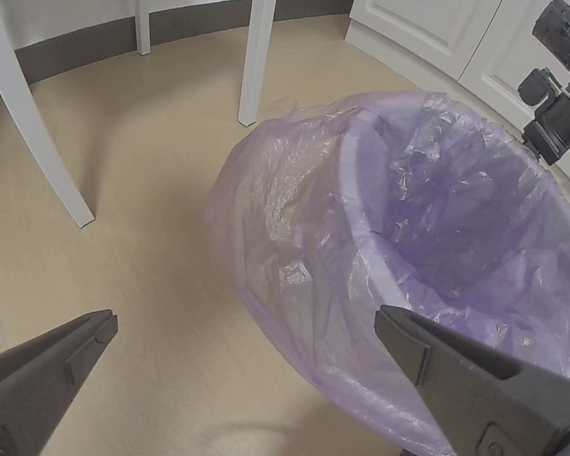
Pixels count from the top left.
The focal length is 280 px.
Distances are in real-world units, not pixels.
direct distance the point at <104, 6>–the point at <31, 162>:
40.2 cm.
front-most of the point at <210, 399>, the point at <163, 34>:
The point at <210, 399>.
far object the point at <233, 313> vs the point at <327, 184>:
The point at <233, 313>.
foreground pick, the point at <104, 6> vs the point at <29, 322>:
The point at <29, 322>.
the point at <31, 162> observed depth:
34.6 cm.
straight-line distance the point at <327, 184> to the point at <210, 399>:
26.6 cm.
